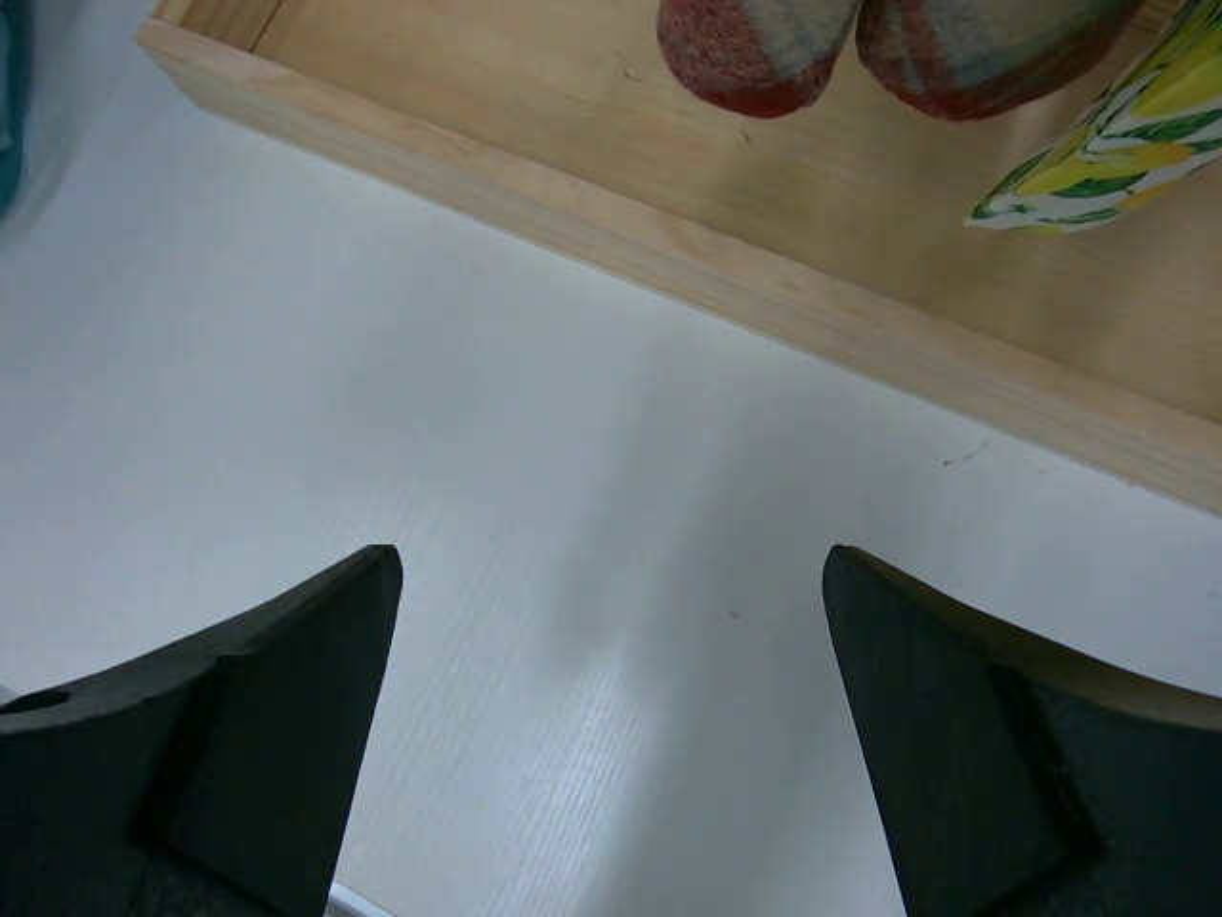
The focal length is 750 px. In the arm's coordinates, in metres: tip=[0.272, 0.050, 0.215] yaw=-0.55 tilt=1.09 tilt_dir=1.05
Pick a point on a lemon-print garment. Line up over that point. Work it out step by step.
Lemon-print garment: pixel (1152, 128)
Where the gripper would land: (648, 604)
Gap right in the image ≈ 0.115 m
Gap up in the image ≈ 0.087 m
Image right, in the arm's axes = (cos(yaw), sin(yaw)) = (cos(-0.55), sin(-0.55)) = (0.853, -0.523)
Image up, in the arm's axes = (-sin(yaw), cos(yaw)) = (0.523, 0.853)
Move = gap right * image right + gap up * image up = 0.115 * (0.853, -0.523) + 0.087 * (0.523, 0.853) = (0.144, 0.014) m
Goal = tip + move = (0.272, 0.050) + (0.144, 0.014) = (0.416, 0.064) m
Distance to move = sqrt(0.144^2 + 0.014^2) = 0.145 m
Already lined up (within 0.02 m)? 0.145 >= 0.02, so no
